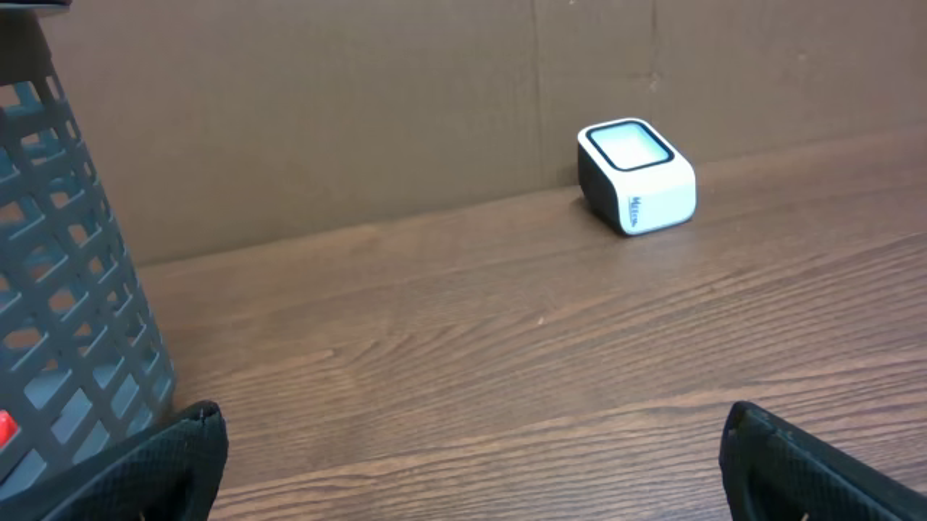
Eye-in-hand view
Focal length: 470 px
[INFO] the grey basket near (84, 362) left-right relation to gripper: Left
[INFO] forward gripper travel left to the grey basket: 12.3 cm
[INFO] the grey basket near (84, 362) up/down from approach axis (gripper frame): Down 8.1 cm
